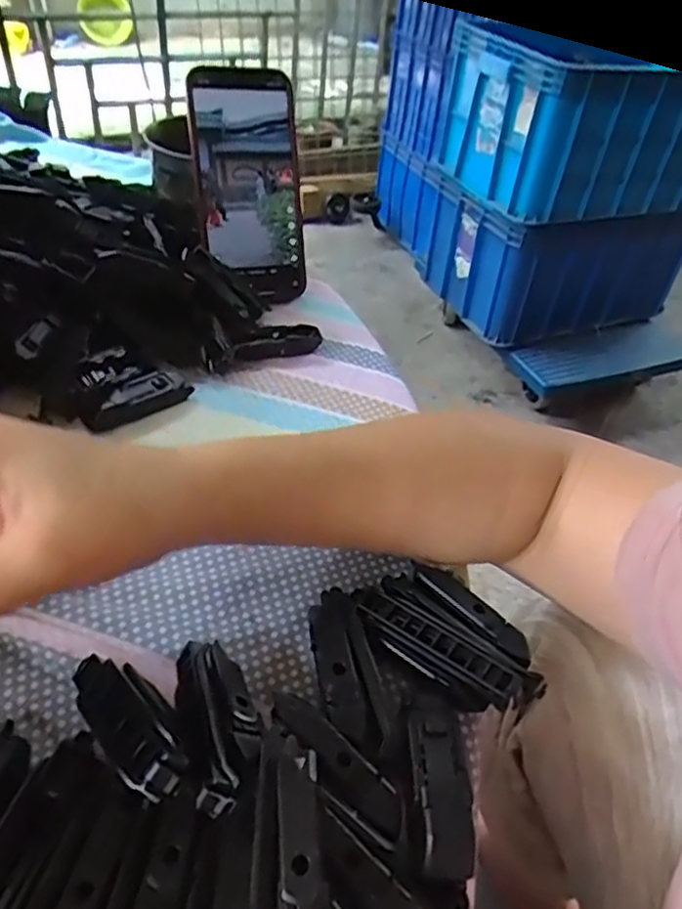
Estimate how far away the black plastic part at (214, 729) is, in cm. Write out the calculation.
Edges: (190, 642), (229, 810)
True size across the line of sight ≈ 6.2 cm
Size in the image = √((229 - 190)² + (810 - 642)²) = 172 px
Focal length ≈ 670 px
Distance from the camera = focal length · true size / size in the image = 670 · 6.2 / 172 = 24.2 cm
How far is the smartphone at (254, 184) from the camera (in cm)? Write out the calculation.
Edges: (249, 67), (266, 302)
True size across the line of sight ≈ 17.0 cm
Size in the image = √((266 - 249)² + (302 - 67)²) = 236 px
Distance from the camera = focal length · true size / size in the image = 670 · 17.0 / 236 = 48.3 cm
